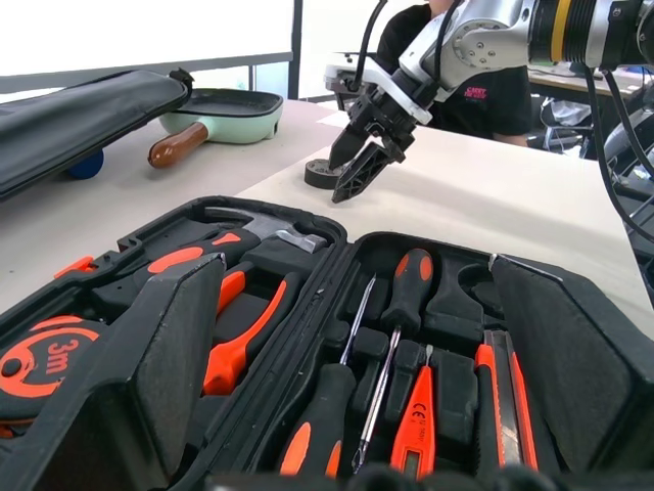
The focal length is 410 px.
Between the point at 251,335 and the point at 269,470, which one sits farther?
the point at 251,335

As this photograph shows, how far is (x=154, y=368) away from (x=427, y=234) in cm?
34.4

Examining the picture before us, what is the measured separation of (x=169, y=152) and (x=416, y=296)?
13.04 inches

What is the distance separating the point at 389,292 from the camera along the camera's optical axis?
0.891 feet

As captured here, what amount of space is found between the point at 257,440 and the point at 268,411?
14 mm

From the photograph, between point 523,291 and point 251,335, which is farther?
point 251,335

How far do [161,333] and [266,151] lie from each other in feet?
1.704

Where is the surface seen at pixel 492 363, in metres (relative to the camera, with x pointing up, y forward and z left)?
(-0.063, 0.218, -0.088)

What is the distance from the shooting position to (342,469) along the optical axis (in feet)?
0.546

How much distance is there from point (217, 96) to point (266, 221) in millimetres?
429

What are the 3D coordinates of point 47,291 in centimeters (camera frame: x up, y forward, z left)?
(-2.4, 22.3, 15.5)

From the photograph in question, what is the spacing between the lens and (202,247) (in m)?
0.281

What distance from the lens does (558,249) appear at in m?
0.387

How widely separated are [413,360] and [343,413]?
0.049 meters

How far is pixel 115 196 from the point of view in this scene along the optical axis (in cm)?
40.3

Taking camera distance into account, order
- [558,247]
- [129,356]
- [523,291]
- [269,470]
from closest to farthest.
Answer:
[129,356]
[523,291]
[269,470]
[558,247]

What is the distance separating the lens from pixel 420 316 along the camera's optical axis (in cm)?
24.8

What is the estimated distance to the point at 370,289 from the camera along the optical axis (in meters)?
0.270

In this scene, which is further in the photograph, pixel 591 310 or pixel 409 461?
pixel 409 461

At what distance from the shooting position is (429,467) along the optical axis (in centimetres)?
16.5

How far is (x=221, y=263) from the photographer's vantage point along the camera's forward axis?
4.06 inches

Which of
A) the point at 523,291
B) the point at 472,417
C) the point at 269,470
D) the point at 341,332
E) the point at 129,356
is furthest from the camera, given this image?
the point at 341,332

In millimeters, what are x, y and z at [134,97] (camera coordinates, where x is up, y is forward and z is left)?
(178, 479, 229)
